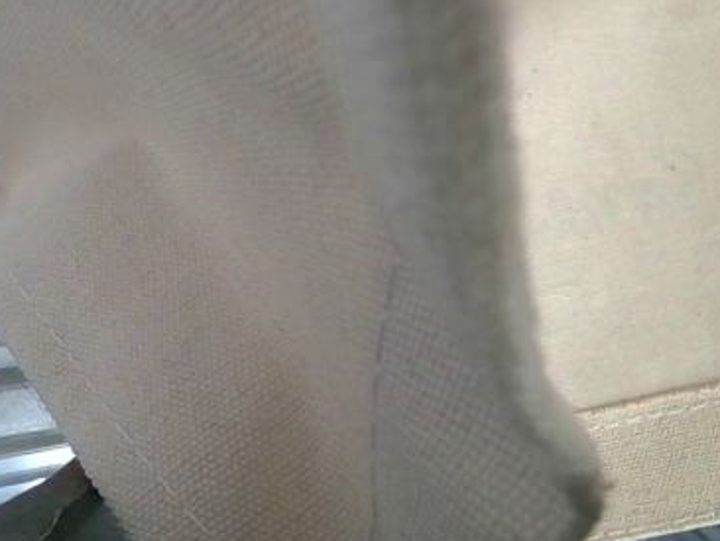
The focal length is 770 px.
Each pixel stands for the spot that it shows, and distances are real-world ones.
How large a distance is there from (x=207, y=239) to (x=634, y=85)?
0.539ft

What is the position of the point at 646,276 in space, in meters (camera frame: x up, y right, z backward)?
(-0.002, 0.072, -0.208)

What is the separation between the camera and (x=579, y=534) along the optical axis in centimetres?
6.4

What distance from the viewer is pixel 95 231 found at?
12.8 cm

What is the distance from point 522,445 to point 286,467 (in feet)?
0.120

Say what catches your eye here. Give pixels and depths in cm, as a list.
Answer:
- bag [221, 250]: 11.1 cm

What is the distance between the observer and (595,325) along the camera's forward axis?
0.660ft

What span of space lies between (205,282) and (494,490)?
0.057 meters

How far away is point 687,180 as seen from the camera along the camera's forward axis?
0.223 metres

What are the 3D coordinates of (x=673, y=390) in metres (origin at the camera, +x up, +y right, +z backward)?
(-0.029, 0.075, -0.193)

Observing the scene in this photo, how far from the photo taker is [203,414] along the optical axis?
104 millimetres

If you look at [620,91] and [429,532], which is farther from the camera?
[620,91]

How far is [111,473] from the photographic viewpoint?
0.330 feet

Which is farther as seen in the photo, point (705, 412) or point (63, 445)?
point (63, 445)

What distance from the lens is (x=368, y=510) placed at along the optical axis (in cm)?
8.8

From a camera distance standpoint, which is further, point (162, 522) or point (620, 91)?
point (620, 91)

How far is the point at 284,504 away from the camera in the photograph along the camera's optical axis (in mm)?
94

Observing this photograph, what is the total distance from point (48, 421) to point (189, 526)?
0.212 metres
